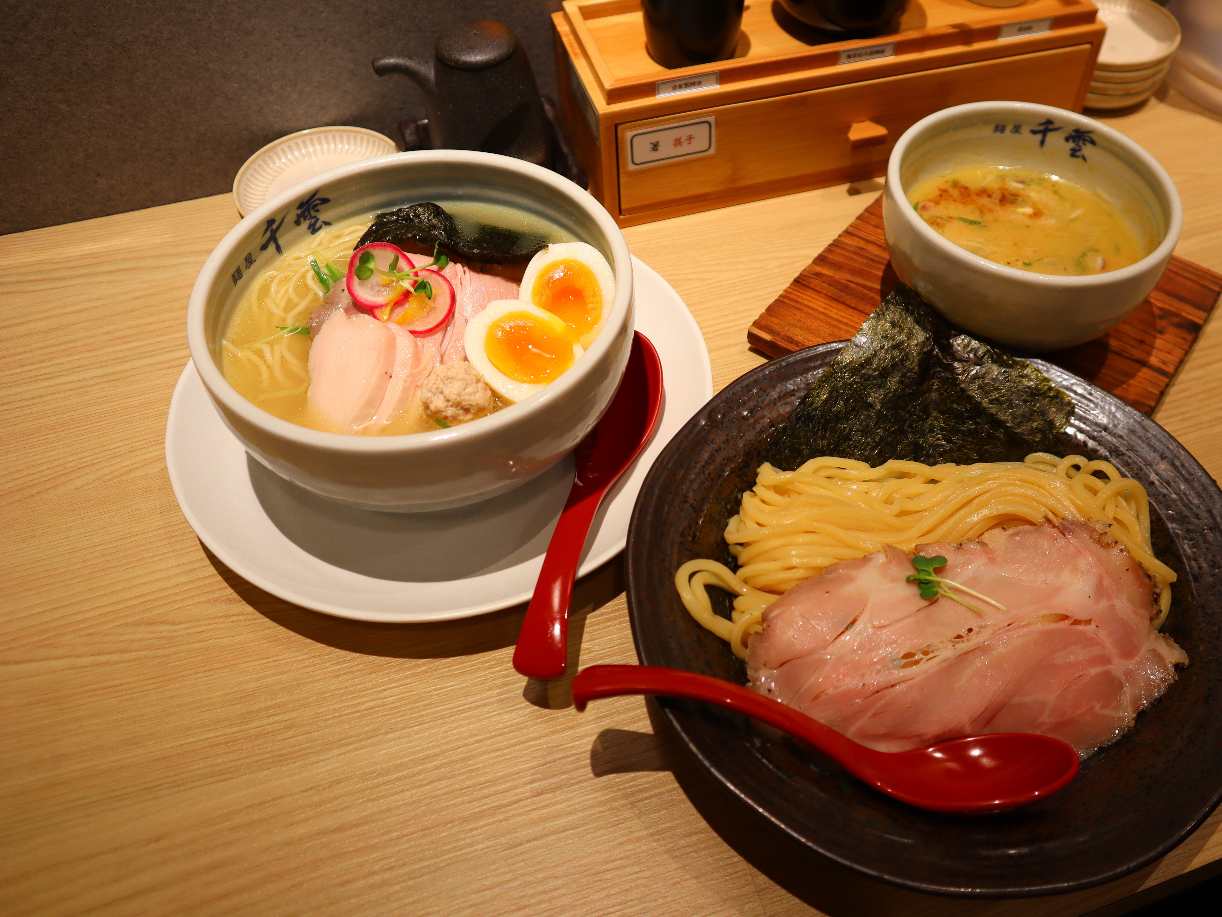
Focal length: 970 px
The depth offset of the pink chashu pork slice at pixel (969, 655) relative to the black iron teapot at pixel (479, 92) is -14 cm.
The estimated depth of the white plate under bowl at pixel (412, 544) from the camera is 41 cm.
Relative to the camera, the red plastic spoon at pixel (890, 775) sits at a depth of 36 cm.
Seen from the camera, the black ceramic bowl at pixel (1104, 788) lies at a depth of 36 cm.
